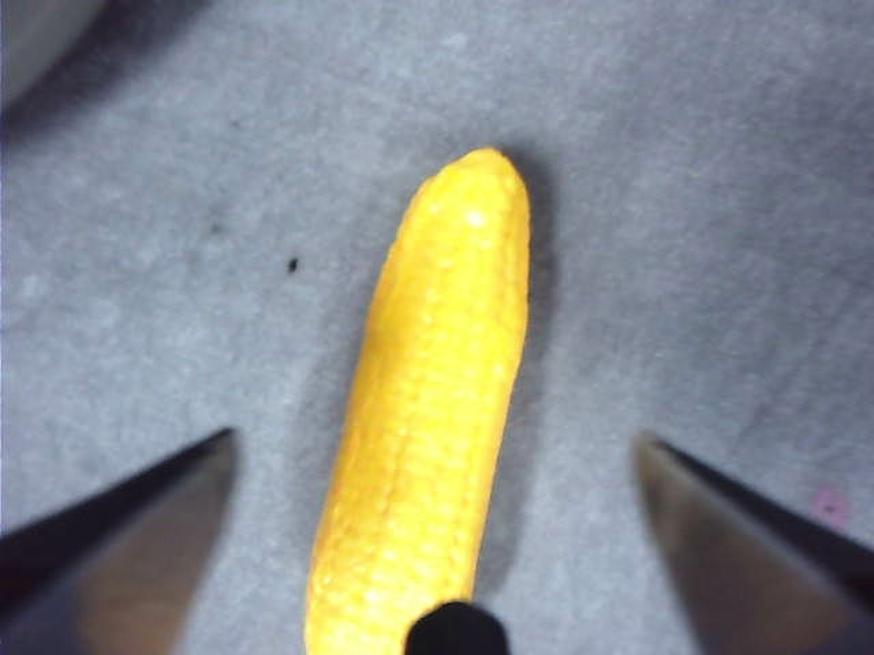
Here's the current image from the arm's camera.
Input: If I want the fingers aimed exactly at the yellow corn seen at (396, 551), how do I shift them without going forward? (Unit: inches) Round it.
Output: Go 0 inches left and 1 inch down.
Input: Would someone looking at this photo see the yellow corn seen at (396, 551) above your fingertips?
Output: No.
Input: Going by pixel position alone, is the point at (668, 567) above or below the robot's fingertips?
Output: The point at (668, 567) appears below the robot's fingertips in the photo.
